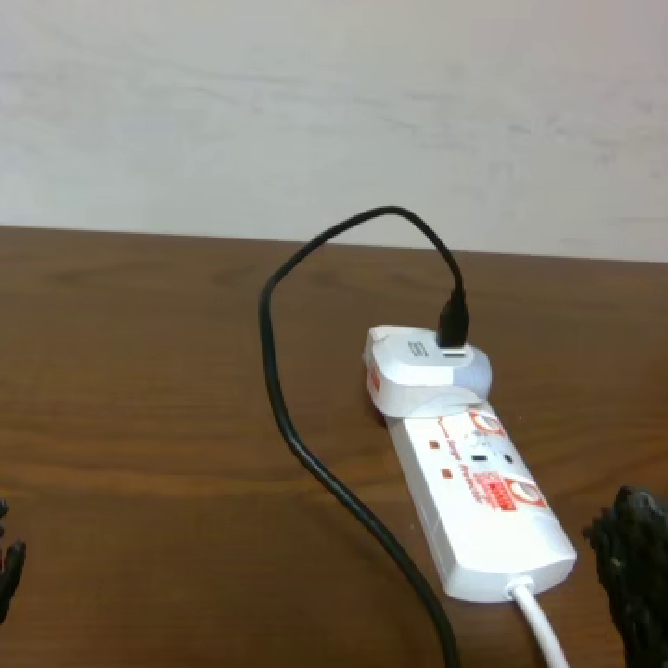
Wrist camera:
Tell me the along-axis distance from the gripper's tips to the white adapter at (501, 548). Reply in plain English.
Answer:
Depth-wise, along the approach, the white adapter at (501, 548) lies in front of the fingers by 0.137 m.
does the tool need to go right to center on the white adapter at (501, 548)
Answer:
Yes.
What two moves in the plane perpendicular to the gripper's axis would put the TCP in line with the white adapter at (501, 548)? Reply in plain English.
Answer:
The in-plane displacement from the gripper axis to the white adapter at (501, 548) amounts to 0.097 m to the right and 0.133 m down.
